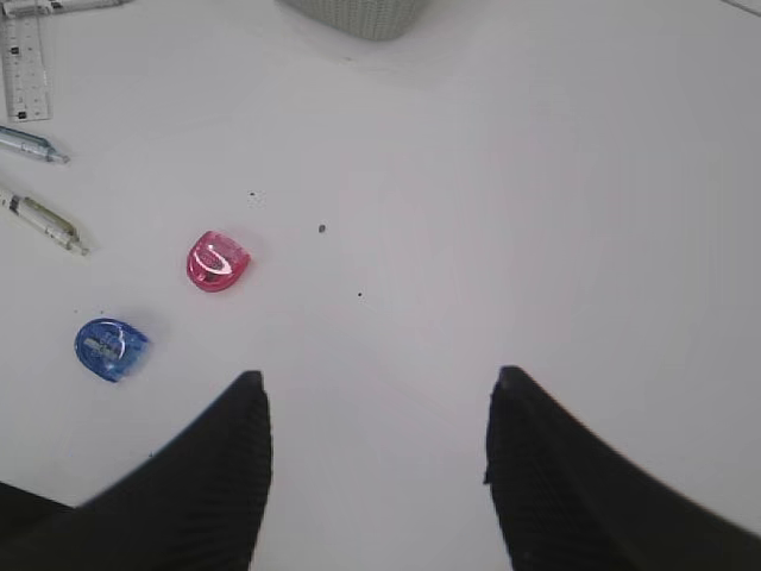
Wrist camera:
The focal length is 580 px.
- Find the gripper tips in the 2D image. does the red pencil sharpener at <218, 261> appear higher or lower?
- Higher.
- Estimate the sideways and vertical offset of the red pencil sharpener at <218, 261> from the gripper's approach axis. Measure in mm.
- Left 107 mm and down 96 mm.
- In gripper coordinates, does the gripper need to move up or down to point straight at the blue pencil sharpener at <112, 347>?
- Down.
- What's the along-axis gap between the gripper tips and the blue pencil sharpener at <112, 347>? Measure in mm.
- 238 mm.
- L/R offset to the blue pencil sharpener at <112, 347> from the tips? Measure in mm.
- Left 173 mm.
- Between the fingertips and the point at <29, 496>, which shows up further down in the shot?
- The point at <29, 496>.
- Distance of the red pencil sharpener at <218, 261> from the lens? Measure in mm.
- 412 mm.
